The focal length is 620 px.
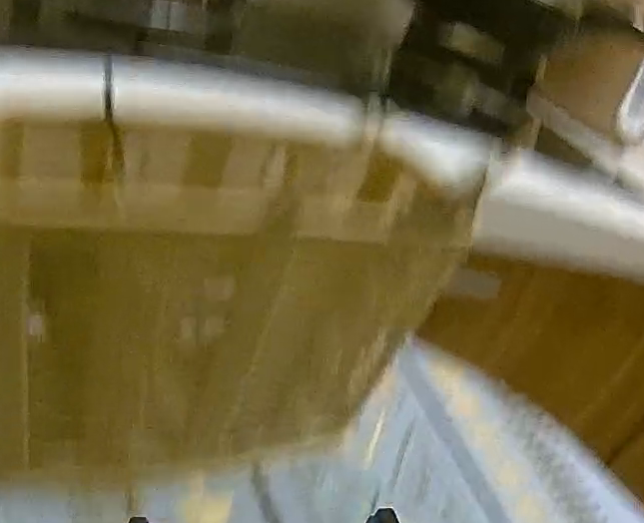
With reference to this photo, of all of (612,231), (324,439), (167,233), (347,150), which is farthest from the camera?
(612,231)

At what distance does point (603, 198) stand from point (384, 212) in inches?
17.88

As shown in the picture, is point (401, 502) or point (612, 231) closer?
point (401, 502)

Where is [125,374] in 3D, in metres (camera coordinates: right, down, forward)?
(-0.070, 0.039, 0.210)

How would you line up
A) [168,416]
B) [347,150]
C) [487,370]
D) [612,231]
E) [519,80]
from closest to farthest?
[168,416]
[347,150]
[612,231]
[487,370]
[519,80]

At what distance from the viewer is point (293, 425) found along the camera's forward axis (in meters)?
0.278

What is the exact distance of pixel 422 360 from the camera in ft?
1.323

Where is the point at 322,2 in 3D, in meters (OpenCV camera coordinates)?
(0.007, -0.413, 0.914)

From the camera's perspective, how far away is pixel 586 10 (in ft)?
1.922

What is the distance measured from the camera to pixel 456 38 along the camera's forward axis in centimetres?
70.1

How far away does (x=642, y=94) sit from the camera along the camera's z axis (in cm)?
91.9

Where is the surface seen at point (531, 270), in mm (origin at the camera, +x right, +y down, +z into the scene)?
(189, 3, 534)

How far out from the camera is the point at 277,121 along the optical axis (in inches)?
14.35

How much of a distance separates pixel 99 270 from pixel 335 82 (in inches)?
13.92

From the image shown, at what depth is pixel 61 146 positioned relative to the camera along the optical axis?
215 mm

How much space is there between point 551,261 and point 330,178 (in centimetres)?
32.6

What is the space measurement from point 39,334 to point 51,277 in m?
0.025

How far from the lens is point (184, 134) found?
237 millimetres

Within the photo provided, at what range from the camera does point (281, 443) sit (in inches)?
11.15

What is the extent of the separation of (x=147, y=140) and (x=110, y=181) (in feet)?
0.071

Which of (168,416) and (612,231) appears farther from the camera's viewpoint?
(612,231)

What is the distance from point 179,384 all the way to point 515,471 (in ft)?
0.754

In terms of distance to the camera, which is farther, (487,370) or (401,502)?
(487,370)
